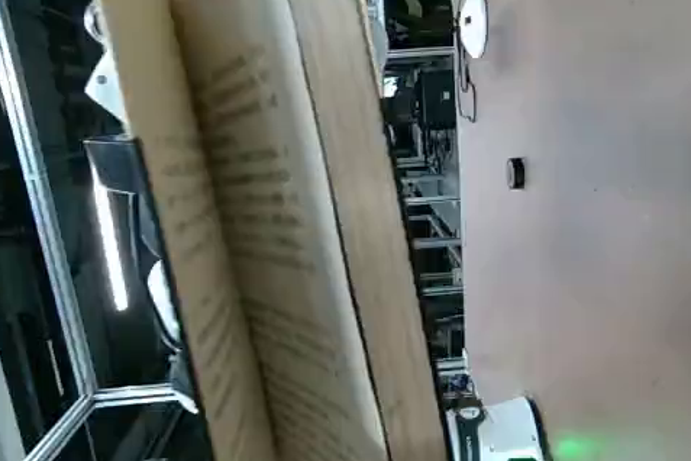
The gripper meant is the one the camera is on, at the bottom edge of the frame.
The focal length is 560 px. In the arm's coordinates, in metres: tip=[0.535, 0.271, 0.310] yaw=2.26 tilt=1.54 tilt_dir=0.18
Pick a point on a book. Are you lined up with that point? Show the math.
Book: pixel (249, 80)
Spot straight below the gripper: (344, 460)
Error right in the picture ≈ -0.084 m
Error up in the picture ≈ 0.057 m
Picture right, in the arm's axes = (cos(yaw), sin(yaw)) = (cos(2.26), sin(2.26)) = (-0.636, 0.772)
Picture up, in the arm's axes = (-sin(yaw), cos(yaw)) = (-0.772, -0.636)
Move = error right × picture right + error up × picture up = -0.084 × (-0.636, 0.772) + 0.057 × (-0.772, -0.636) = (0.009, -0.101) m
Goal = tip + move = (0.535, 0.271) + (0.009, -0.101) = (0.544, 0.170) m
Distance to move = √(0.009² + (-0.101)²) = 0.101 m
Lined up (within 0.02 m)? 0.101 ≥ 0.02, so no
